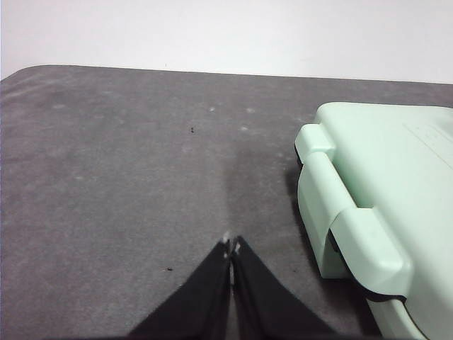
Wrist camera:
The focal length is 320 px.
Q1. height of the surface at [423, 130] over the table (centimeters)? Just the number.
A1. 9

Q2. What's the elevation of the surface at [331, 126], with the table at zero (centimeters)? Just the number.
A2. 8

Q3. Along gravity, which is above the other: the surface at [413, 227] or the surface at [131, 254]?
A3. surface at [413, 227]

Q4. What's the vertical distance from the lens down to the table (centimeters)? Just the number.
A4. 21

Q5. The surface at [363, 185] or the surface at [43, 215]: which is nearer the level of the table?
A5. surface at [43, 215]

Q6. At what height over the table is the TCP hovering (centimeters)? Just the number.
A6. 12

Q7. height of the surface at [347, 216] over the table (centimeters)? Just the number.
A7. 8

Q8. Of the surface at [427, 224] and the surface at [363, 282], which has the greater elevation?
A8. surface at [427, 224]

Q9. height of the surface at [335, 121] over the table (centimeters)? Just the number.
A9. 9

